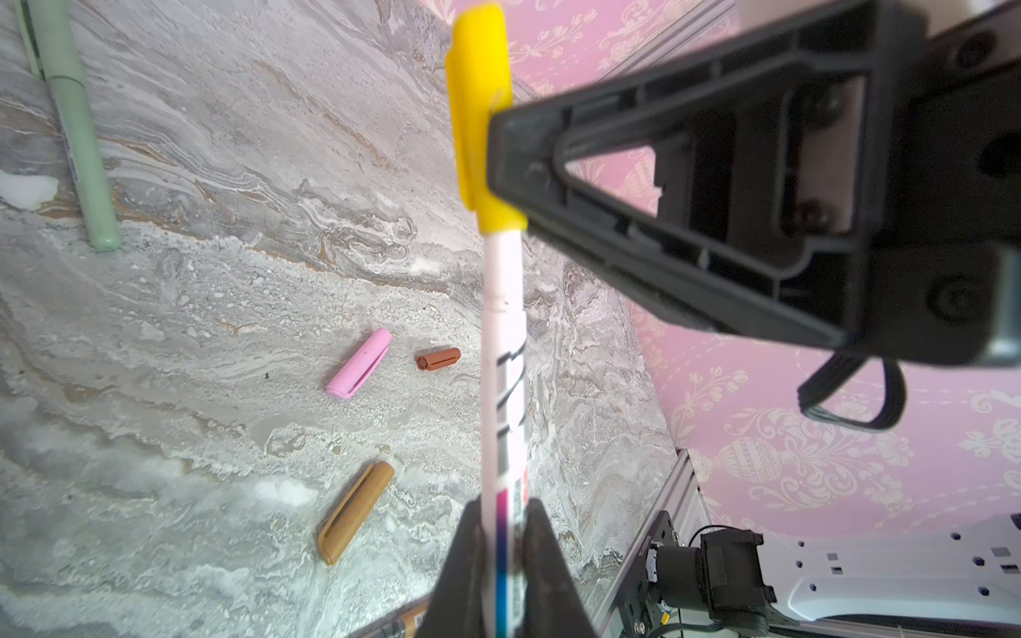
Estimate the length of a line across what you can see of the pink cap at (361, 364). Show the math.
Physical span: about 5.6 cm
Endpoints: (335, 396), (389, 332)
Apparent span = sqrt((389 - 335)^2 + (396 - 332)^2) = 84 px
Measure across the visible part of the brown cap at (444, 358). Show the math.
Physical span: about 4.0 cm
Endpoints: (417, 365), (460, 354)
Apparent span = sqrt((460 - 417)^2 + (365 - 354)^2) = 44 px
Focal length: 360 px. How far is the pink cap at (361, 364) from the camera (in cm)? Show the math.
Distance from the camera = focal length * physical span / apparent span = 360 * 5.6 / 84 = 24.0 cm
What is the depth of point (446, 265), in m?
0.357
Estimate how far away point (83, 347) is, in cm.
16.1
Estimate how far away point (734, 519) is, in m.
0.701
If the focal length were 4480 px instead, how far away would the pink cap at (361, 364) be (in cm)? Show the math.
Distance from the camera = focal length * physical span / apparent span = 4480 * 5.6 / 84 = 298.7 cm
